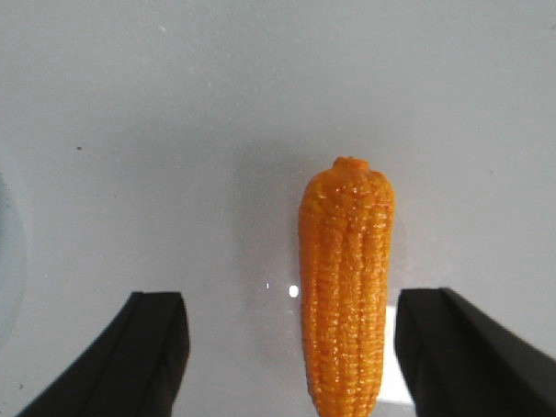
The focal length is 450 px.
From the lens, the spot at (332, 67) is about 25.4 centimetres away.
The camera sees the spot at (98, 407) at a depth of 7.5 centimetres.
Looking through the camera, the spot at (69, 212) is about 26.6 centimetres away.
The distance separating the spot at (404, 91) and the spot at (332, 67) is roughly 4.2 centimetres.
